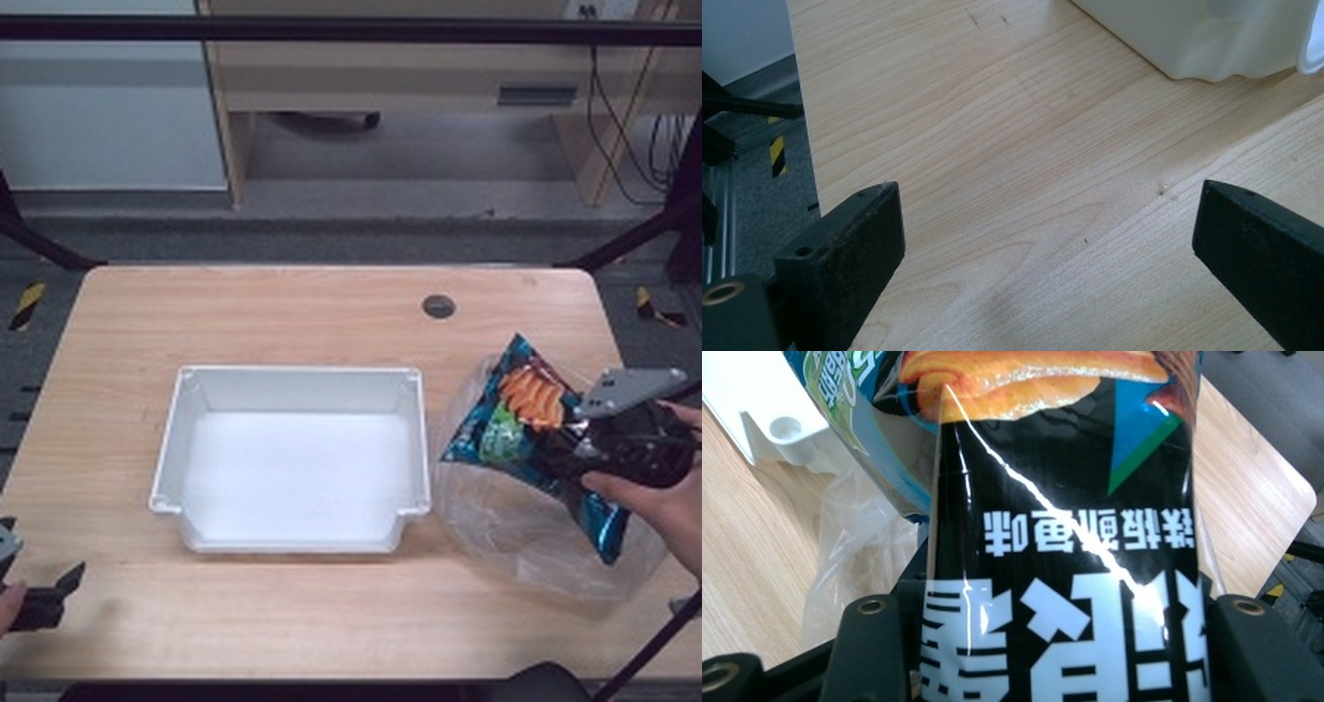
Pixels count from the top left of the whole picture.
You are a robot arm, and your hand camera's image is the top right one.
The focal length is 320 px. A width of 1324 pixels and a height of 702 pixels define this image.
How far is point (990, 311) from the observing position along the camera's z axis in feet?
0.467

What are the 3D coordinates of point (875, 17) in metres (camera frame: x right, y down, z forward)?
(-0.125, -0.145, 0.287)

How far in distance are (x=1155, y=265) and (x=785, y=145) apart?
1.255 m

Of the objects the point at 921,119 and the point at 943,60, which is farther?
the point at 943,60

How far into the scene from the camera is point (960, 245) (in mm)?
161

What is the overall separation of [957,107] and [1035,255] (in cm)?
11.2

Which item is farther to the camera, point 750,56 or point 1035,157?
point 750,56

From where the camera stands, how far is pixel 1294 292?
6.4 cm

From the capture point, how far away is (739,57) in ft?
3.917

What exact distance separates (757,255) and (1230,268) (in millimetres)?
1108

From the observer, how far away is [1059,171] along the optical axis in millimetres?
172

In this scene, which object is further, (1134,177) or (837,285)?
(1134,177)

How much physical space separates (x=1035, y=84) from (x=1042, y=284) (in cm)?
12.7

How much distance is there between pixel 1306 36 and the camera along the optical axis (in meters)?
0.138

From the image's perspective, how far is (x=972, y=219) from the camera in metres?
0.167

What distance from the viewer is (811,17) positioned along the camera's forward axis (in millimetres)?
308

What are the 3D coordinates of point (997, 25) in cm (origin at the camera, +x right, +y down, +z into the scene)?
(-1.2, -11.8, 24.9)
